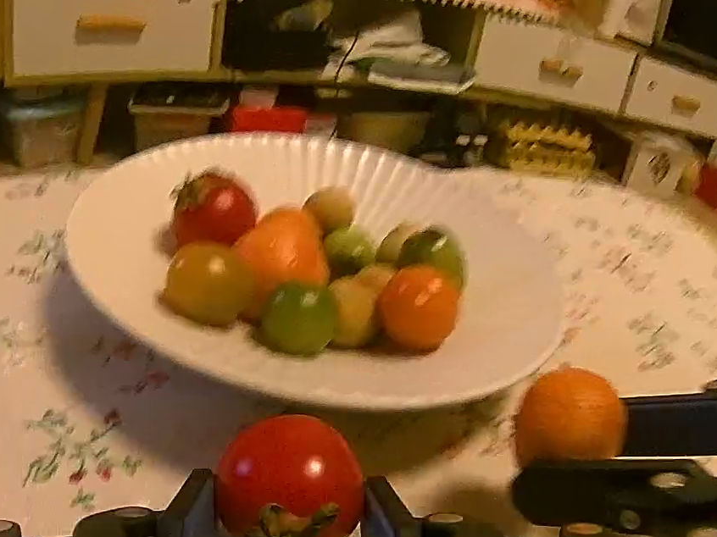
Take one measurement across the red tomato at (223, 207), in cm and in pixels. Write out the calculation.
Actual size: about 3.4 cm
Edges: (175, 209), (256, 206)
Size in the image = sqrt((256 - 175)^2 + (209 - 206)^2) = 81 px
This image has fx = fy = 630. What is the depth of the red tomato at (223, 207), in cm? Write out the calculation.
Depth = focal length * actual size / size in the image = 630 * 3.4 / 81 = 26.4 cm
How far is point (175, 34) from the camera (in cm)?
100.7
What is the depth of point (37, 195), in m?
0.333
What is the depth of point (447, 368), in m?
0.217
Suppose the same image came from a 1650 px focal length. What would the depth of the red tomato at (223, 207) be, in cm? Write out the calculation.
Depth = focal length * actual size / size in the image = 1650 * 3.4 / 81 = 69.3 cm
